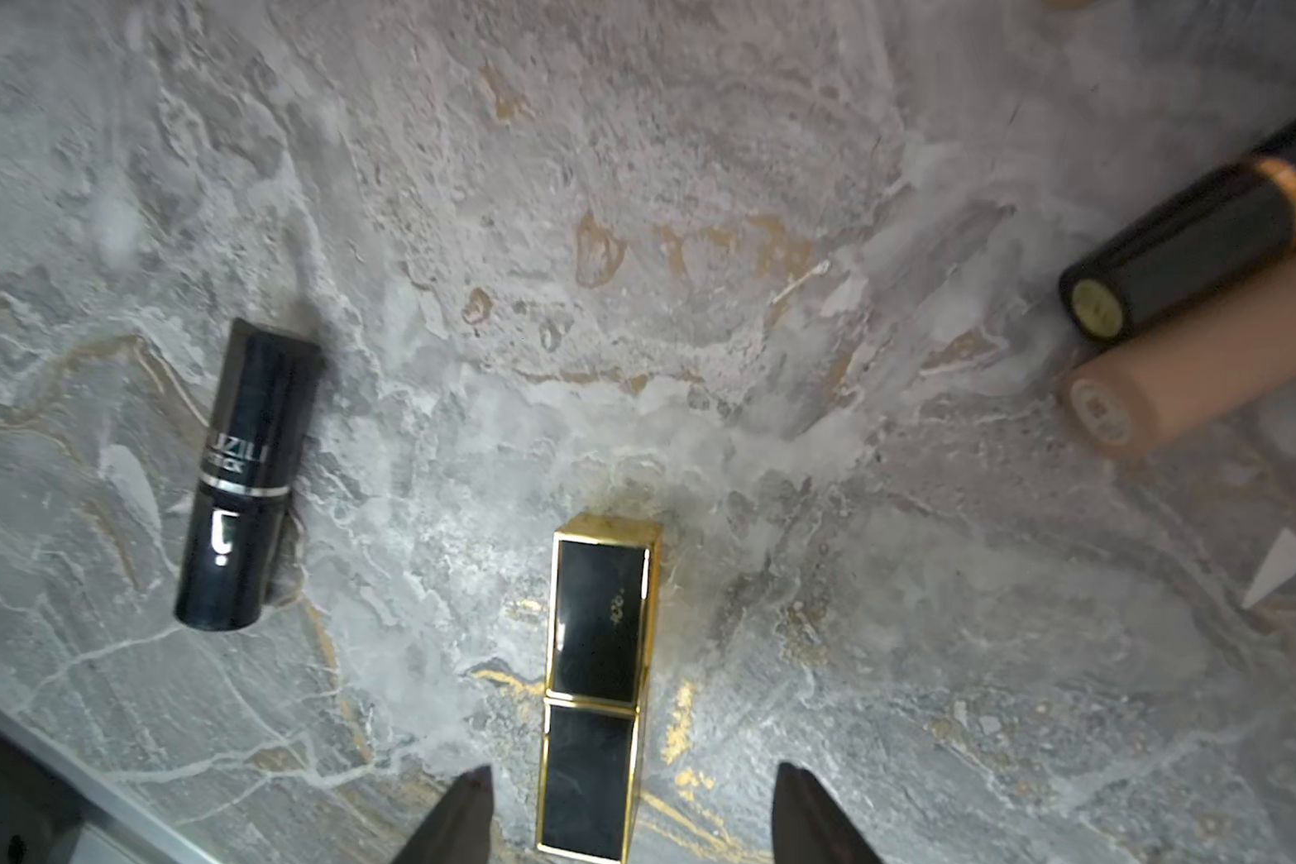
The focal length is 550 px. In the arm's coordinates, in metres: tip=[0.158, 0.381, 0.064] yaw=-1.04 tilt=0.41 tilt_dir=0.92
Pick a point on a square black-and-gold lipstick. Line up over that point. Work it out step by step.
Square black-and-gold lipstick: at (603, 687)
Going straight down, the gripper lands at: (691, 680)
Gap right in the image ≈ -0.018 m
Gap up in the image ≈ 0.006 m
Image right, in the arm's axes = (cos(yaw), sin(yaw)) = (cos(-1.04), sin(-1.04)) = (0.506, -0.862)
Image up, in the arm's axes = (-sin(yaw), cos(yaw)) = (0.862, 0.506)
Move = gap right × image right + gap up × image up = -0.018 × (0.506, -0.862) + 0.006 × (0.862, 0.506) = (-0.004, 0.019) m
Goal = tip + move = (0.158, 0.381) + (-0.004, 0.019) = (0.154, 0.400) m
Length of the move = √((-0.004)² + 0.019²) = 0.019 m
Lined up before the move (within 0.02 m)? 0.019 < 0.02, so yes
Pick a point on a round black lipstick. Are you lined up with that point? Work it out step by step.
Round black lipstick: at (246, 472)
Going straight down, the gripper lands at: (691, 680)
Gap right in the image ≈ -0.111 m
Gap up in the image ≈ 0.050 m
Image right, in the arm's axes = (cos(yaw), sin(yaw)) = (cos(-1.04), sin(-1.04)) = (0.506, -0.862)
Image up, in the arm's axes = (-sin(yaw), cos(yaw)) = (0.862, 0.506)
Move = gap right × image right + gap up × image up = -0.111 × (0.506, -0.862) + 0.050 × (0.862, 0.506) = (-0.013, 0.121) m
Goal = tip + move = (0.158, 0.381) + (-0.013, 0.121) = (0.145, 0.502) m
Length of the move = √((-0.013)² + 0.121²) = 0.122 m
Lined up (within 0.02 m)? 0.122 ≥ 0.02, so no
